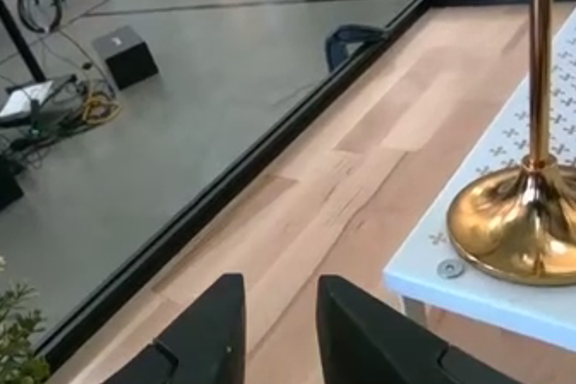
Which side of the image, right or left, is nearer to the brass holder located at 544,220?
right
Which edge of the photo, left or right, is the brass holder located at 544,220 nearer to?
right
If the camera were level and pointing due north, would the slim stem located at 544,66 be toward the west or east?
east
